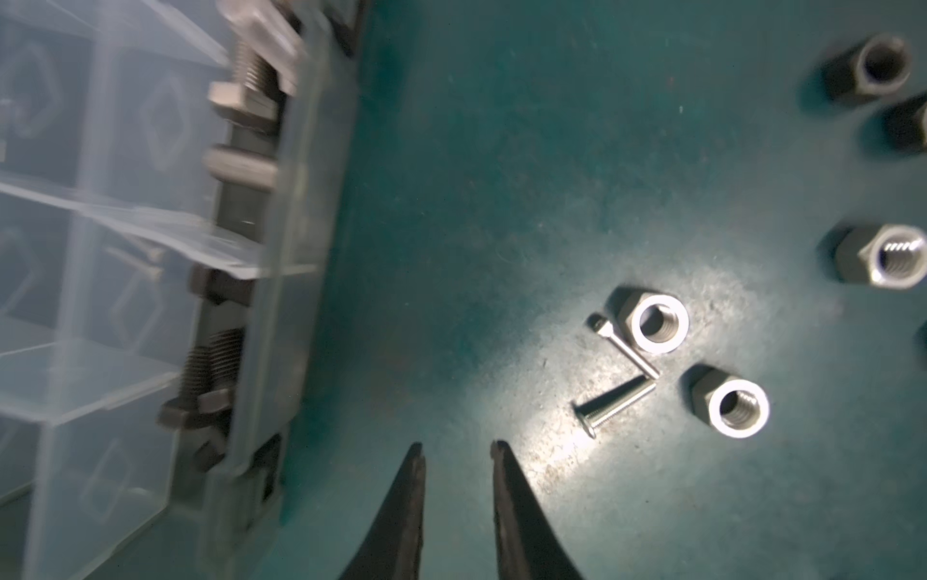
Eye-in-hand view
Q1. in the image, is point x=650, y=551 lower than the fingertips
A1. Yes

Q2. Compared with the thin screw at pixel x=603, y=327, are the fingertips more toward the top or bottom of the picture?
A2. Bottom

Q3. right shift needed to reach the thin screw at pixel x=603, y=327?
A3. Yes

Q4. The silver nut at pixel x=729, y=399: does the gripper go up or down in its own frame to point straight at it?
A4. Down

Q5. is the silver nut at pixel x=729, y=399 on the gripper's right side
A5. Yes

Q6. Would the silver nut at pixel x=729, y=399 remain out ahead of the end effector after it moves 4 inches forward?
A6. No

